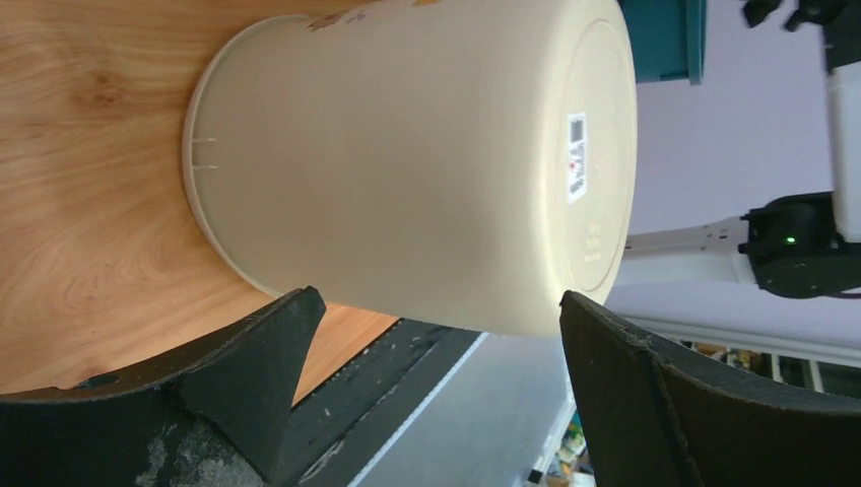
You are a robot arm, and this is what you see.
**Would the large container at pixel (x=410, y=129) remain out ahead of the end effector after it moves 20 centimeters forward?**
No.

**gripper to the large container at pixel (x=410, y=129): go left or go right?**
Left.

